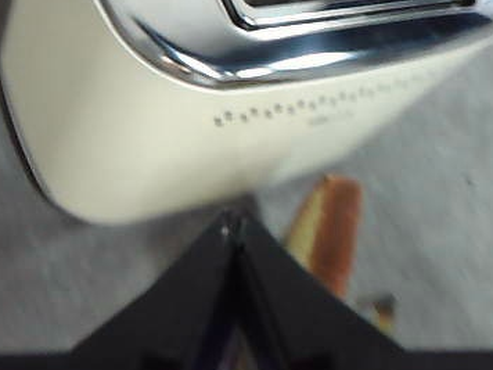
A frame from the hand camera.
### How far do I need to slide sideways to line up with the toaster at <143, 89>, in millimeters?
I'd say 37 mm left.

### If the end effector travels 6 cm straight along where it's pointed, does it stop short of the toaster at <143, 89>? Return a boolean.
true

